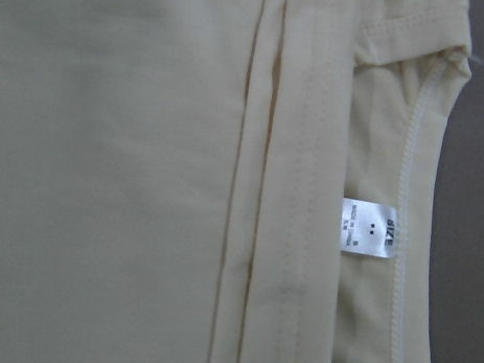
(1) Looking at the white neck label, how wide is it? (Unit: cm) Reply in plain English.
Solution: I'd estimate 2.3 cm.
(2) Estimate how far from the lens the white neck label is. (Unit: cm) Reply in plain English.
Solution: Roughly 19.1 cm.
